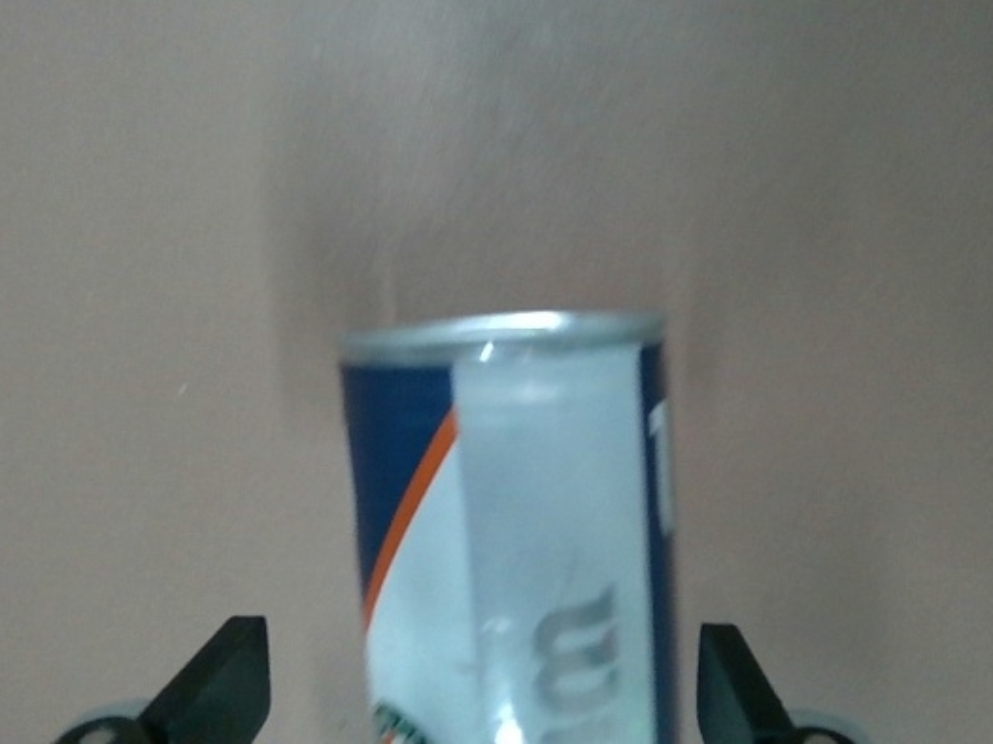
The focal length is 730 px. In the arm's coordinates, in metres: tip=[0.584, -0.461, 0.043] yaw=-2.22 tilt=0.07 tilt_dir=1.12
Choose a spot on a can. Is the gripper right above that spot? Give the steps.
Can: pixel (510, 433)
Going straight down, the gripper lands at: (484, 666)
Gap right in the picture ≈ 0.010 m
Gap up in the picture ≈ 0.056 m
Picture right, in the arm's axes = (cos(yaw), sin(yaw)) = (cos(-2.22), sin(-2.22)) = (-0.605, -0.797)
Picture up, in the arm's axes = (-sin(yaw), cos(yaw)) = (0.797, -0.605)
Move = gap right · picture right + gap up · picture up = 0.010 · (-0.605, -0.797) + 0.056 · (0.797, -0.605) = (0.039, -0.042) m
Goal = tip + move = (0.584, -0.461) + (0.039, -0.042) = (0.623, -0.503) m
Length of the move = √(0.039² + (-0.042)²) = 0.057 m
Lined up (within 0.02 m)? 0.057 ≥ 0.02, so no
